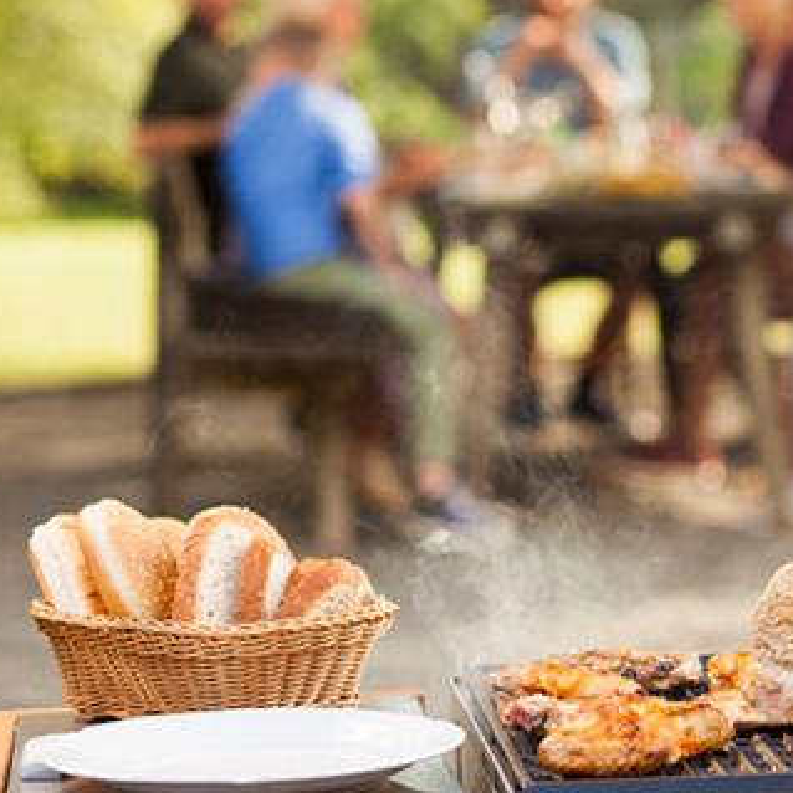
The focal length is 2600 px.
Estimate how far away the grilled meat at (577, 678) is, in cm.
249.8
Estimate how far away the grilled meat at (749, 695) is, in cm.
248.6
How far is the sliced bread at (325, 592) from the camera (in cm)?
238.1
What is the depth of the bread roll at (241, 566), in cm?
237.3
